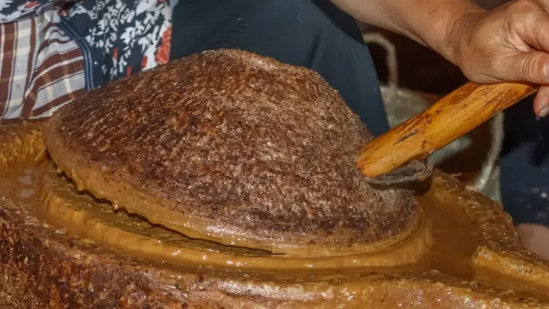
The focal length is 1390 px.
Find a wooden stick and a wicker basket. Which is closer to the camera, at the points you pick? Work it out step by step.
Wooden stick: pixel (438, 125), depth ~ 101.8 cm
Wicker basket: pixel (418, 102), depth ~ 174.6 cm
Compare the depths: 101.8 < 174.6
Closer to the camera: wooden stick
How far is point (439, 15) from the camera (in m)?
1.076
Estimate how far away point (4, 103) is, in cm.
125.3
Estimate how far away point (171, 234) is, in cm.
102.0
